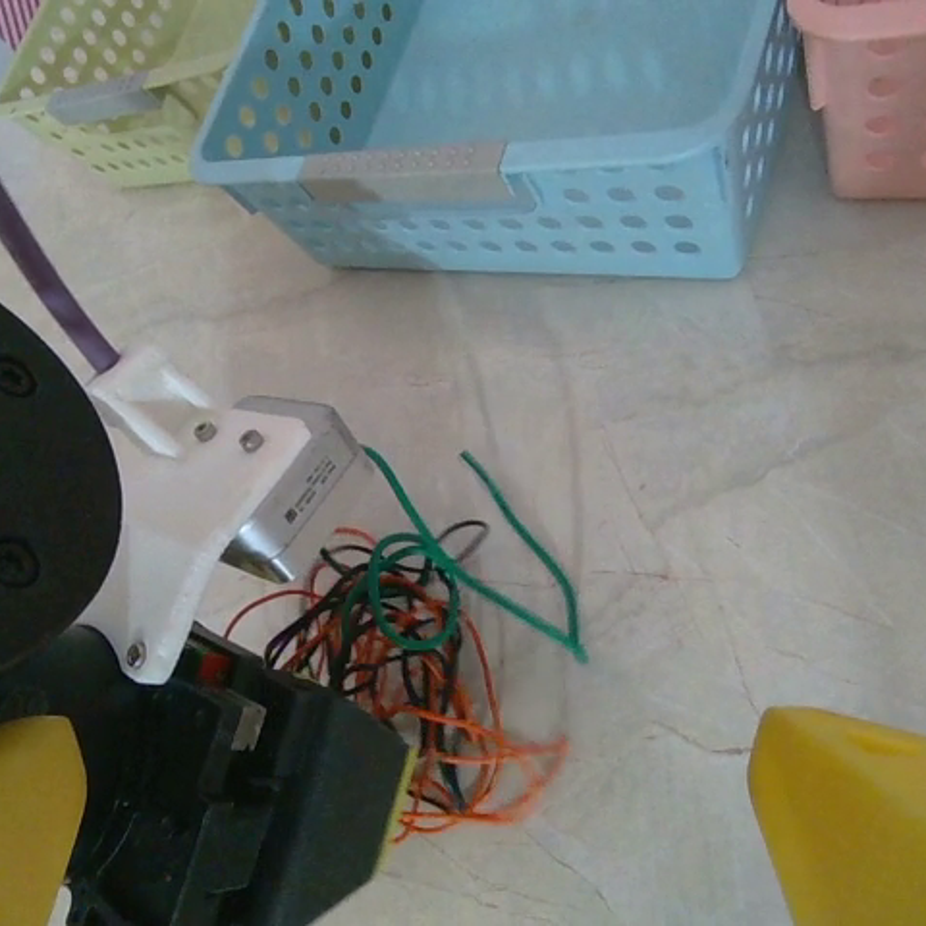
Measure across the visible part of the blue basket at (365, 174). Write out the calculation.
Actual size ≈ 21.2 cm
Edge pixels: (197, 138), (778, 138)
Size in the image = 778 - 197 = 581 px
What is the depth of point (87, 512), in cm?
9.6
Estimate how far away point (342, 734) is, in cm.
17.5
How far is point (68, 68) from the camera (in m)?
0.454
